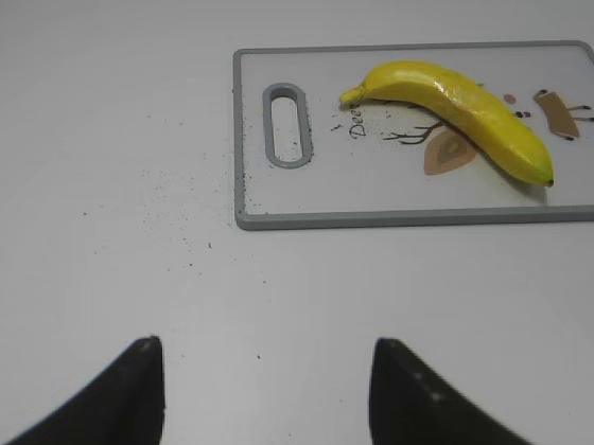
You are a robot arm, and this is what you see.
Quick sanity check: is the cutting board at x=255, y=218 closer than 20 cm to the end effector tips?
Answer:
No.
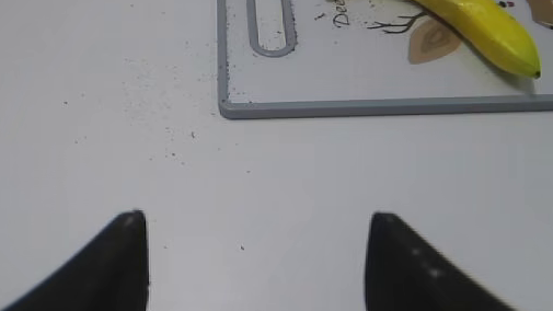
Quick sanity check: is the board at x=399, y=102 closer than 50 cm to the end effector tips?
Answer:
Yes.
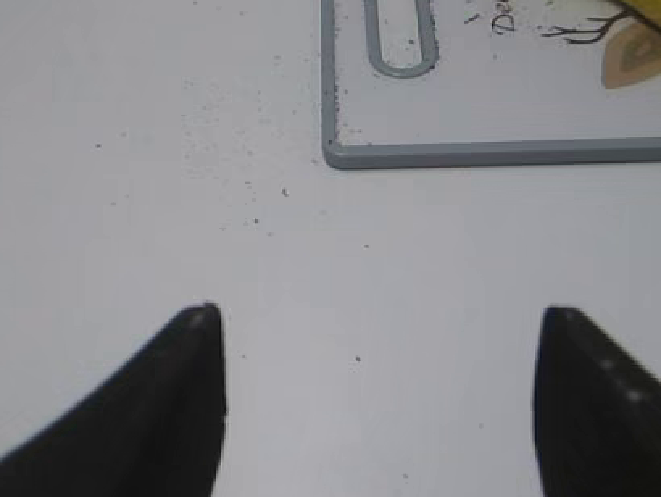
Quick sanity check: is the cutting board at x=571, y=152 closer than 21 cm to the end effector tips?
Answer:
No.
